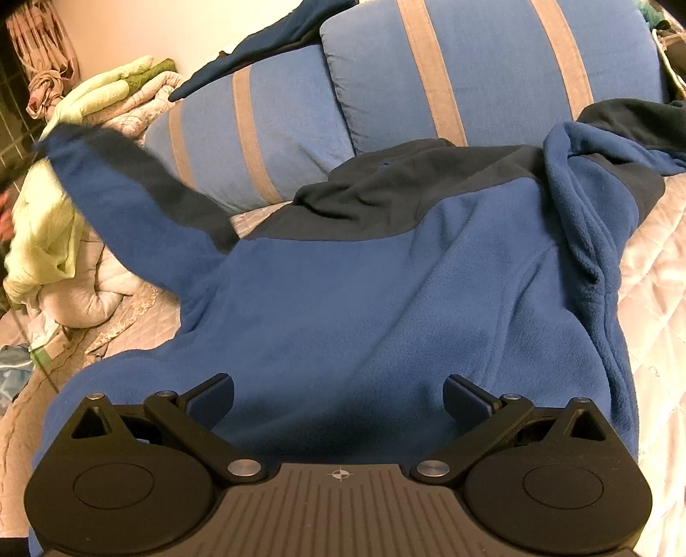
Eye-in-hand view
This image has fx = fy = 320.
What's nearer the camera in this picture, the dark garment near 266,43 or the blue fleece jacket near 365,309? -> The blue fleece jacket.
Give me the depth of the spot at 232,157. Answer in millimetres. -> Around 616 mm.
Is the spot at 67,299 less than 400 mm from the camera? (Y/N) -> N.
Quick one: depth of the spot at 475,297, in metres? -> Around 0.214 m.
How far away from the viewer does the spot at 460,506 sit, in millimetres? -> Around 45 mm.
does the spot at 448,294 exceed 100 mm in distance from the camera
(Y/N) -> Y.
